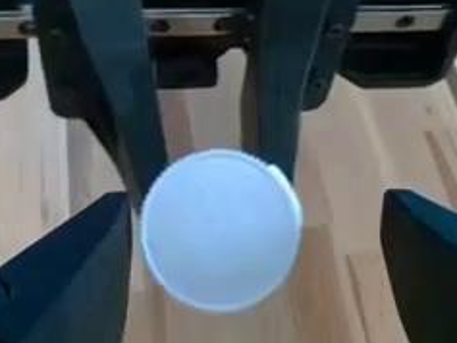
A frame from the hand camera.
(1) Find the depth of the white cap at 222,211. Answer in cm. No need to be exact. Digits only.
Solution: 10
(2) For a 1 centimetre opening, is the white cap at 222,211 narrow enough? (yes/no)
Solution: no
